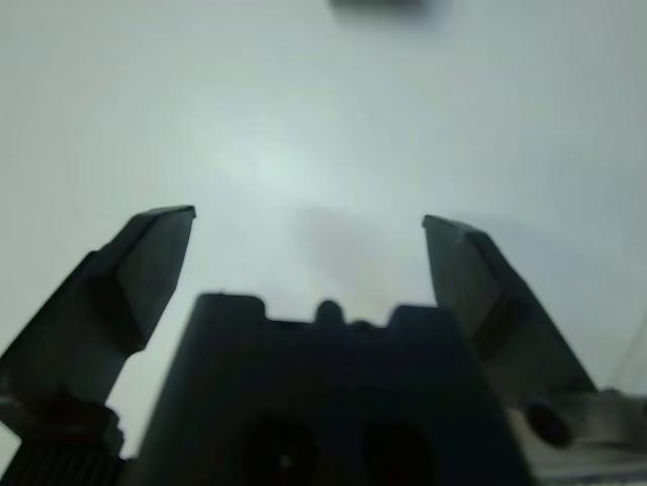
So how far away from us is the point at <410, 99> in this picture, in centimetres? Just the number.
15.2
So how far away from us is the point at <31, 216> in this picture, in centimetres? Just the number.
19.2
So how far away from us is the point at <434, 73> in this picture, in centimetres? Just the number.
15.0
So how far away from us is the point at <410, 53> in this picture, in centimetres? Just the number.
15.2
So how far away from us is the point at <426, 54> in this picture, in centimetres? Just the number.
15.0
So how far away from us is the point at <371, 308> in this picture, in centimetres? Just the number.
14.7
